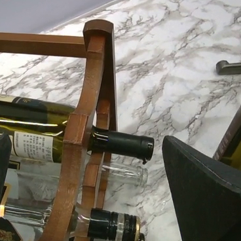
The actual distance between the surface at column 108, row 18 and the surface at column 52, row 134 is close to 47.4 cm.
In camera coordinates, the surface at column 181, row 147 has a depth of 12.5 cm.
In this photo, of the surface at column 74, row 28 and the surface at column 192, row 181, the one closer to the camera is the surface at column 192, row 181.
